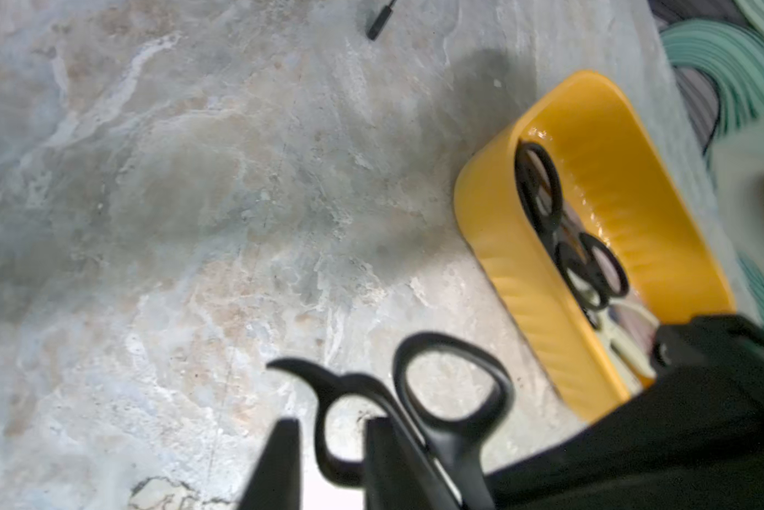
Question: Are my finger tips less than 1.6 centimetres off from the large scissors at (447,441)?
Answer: Nope.

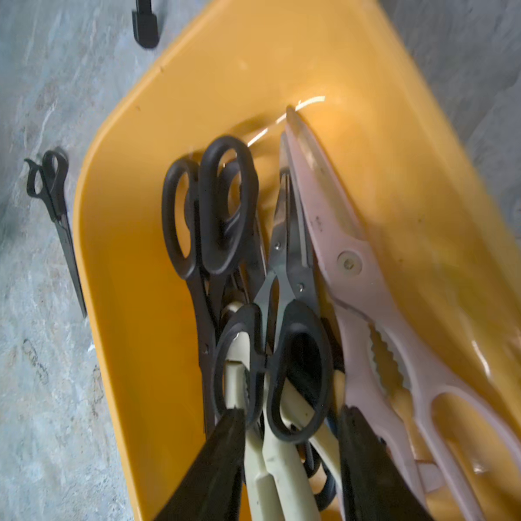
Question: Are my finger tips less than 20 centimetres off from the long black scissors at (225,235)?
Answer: Yep.

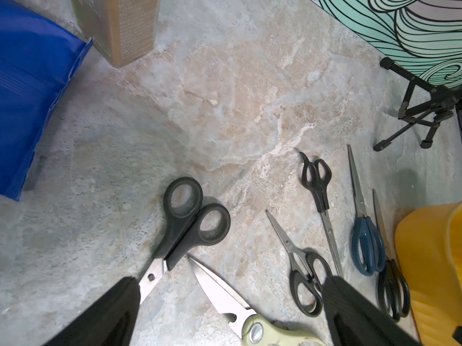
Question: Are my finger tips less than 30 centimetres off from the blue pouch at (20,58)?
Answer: Yep.

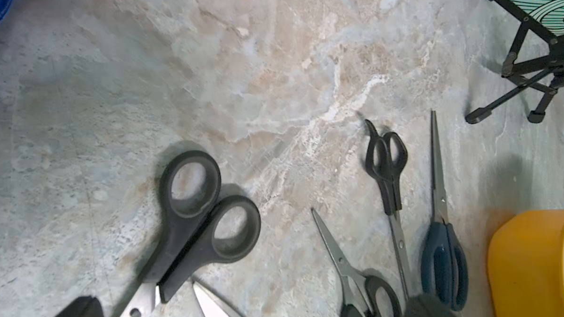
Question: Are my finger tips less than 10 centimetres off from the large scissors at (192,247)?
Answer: Yep.

